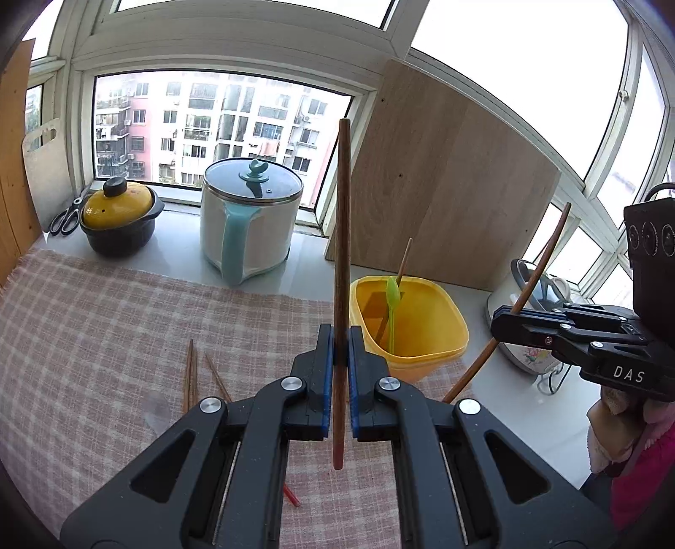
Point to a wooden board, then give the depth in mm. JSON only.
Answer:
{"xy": [443, 203], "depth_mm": 494}

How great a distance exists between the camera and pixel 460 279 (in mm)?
616

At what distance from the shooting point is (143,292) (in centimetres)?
31.8

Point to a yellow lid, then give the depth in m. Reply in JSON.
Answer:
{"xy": [118, 220], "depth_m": 0.301}

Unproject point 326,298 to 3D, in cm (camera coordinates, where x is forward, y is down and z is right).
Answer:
(45.0, 5.5, -2.1)

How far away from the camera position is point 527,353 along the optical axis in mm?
408

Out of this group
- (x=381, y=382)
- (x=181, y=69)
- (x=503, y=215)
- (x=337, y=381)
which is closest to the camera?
(x=381, y=382)

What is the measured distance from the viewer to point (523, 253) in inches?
23.79

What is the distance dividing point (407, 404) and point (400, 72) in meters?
0.474

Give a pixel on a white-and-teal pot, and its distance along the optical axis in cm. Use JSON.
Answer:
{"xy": [249, 228], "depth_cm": 34.2}

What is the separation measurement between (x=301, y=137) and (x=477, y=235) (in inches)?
18.00

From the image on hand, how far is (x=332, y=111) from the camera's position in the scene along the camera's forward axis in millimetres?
470

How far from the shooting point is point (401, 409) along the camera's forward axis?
0.066 metres

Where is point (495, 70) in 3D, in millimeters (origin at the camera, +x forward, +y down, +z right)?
(404, -475, 379)

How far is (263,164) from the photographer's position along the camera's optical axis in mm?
361

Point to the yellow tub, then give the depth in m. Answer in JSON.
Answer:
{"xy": [422, 363], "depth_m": 0.231}

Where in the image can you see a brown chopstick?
[342, 237]

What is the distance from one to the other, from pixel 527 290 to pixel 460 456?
0.115 m

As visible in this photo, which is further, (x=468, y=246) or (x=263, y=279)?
(x=468, y=246)

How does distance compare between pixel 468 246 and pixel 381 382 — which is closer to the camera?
pixel 381 382

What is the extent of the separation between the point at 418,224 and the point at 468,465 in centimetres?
50.5

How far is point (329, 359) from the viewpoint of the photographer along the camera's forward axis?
0.094 metres
